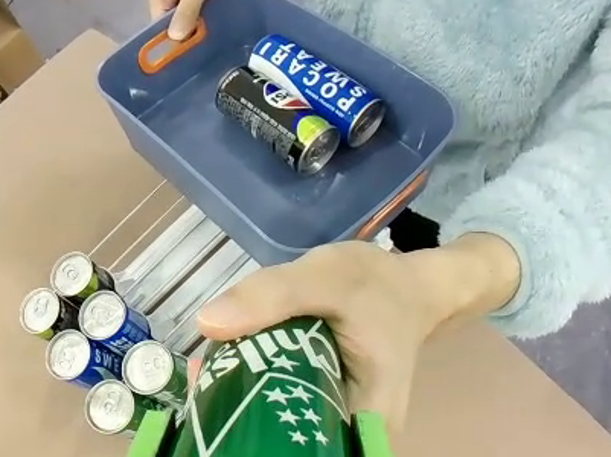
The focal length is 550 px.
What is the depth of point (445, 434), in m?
0.569
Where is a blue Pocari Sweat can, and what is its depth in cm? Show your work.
Location: (79, 361)
Endpoints: (73, 381), (92, 342)
Apparent size = sqrt((92 - 73)**2 + (381 - 342)**2) = 43 px
Real size ~ 4.3 cm
Distance = focal length * real size / apparent size = 550 * 4.3 / 43 = 55.0 cm
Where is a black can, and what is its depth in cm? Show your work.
Location: (276, 118)
Endpoints: (260, 139), (295, 95)
Apparent size = sqrt((295 - 260)**2 + (139 - 95)**2) = 56 px
Real size ~ 5.0 cm
Distance = focal length * real size / apparent size = 550 * 5.0 / 56 = 49.1 cm
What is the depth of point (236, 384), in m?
0.134
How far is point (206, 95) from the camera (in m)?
0.525
